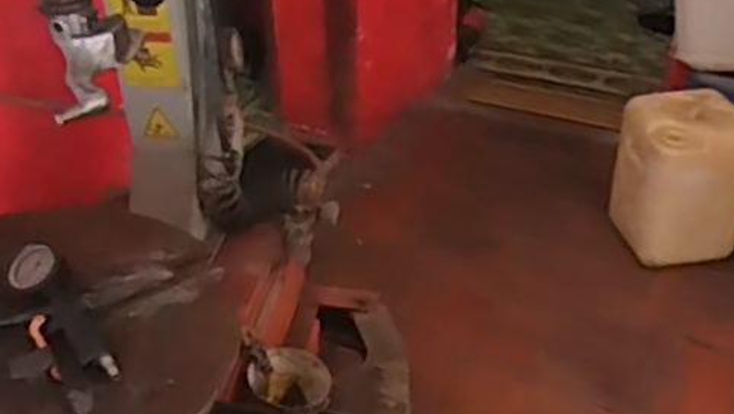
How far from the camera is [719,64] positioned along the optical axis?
7.812 feet

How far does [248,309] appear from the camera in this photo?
1387 mm

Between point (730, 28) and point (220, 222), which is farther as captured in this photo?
point (730, 28)

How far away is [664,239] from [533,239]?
13.21 inches

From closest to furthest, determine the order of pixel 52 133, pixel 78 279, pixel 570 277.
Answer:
1. pixel 78 279
2. pixel 52 133
3. pixel 570 277

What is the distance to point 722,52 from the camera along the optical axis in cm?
236.9

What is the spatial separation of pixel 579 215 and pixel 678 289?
352 millimetres

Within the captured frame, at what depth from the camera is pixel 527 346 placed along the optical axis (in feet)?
7.149

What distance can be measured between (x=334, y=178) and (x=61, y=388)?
5.085ft

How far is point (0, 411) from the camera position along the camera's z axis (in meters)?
0.938

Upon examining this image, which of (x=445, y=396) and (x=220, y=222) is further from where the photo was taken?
(x=445, y=396)

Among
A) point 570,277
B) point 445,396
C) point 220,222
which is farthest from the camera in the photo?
point 570,277

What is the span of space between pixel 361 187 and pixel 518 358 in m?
0.639

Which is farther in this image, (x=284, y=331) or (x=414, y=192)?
(x=414, y=192)

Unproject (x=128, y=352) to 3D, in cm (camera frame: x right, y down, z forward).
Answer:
(-27.0, 16.5, 100.4)

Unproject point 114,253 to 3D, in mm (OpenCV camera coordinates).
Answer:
(-324, 60, 1138)

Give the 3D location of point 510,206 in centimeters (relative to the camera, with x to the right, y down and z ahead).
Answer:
(40.0, -0.2, 251.4)

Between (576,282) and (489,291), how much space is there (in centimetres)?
22.7

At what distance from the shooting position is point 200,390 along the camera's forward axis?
3.248 ft

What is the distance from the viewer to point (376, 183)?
2.516 metres

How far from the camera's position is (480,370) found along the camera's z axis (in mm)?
2131

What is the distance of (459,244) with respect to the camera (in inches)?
93.47

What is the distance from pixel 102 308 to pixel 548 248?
1550 mm
